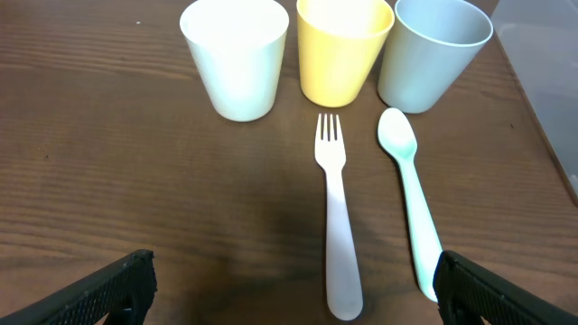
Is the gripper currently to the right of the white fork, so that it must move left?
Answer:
no
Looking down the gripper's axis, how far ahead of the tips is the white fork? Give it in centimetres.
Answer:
about 7.1 centimeters
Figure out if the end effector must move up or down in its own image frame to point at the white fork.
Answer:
down
